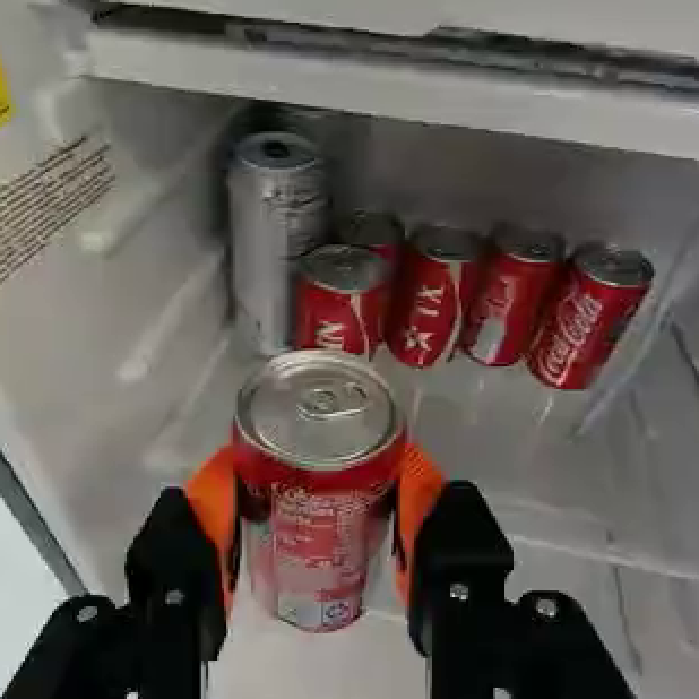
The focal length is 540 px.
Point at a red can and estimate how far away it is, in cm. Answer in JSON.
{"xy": [605, 286], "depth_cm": 35.3}
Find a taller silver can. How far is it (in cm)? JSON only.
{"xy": [279, 193], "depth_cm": 33.4}
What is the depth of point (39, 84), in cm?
19.6
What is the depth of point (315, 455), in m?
0.143
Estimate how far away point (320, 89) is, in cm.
19.1
